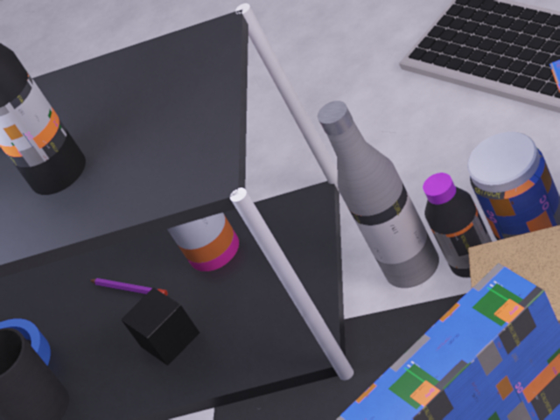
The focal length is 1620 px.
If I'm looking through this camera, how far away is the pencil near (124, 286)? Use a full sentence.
From the viewpoint of this photo, the pencil near (124, 286) is 1.79m away.

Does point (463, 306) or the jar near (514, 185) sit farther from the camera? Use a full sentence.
Between point (463, 306) and the jar near (514, 185), the object deeper in the scene is the jar near (514, 185).

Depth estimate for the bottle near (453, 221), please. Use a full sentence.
Seen from the camera, the bottle near (453, 221) lies at a depth of 1.58m.

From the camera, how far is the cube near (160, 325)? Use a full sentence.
The picture puts the cube near (160, 325) at a depth of 1.67m.

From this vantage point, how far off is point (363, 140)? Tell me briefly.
The distance between the lens and point (363, 140) is 1.55m.

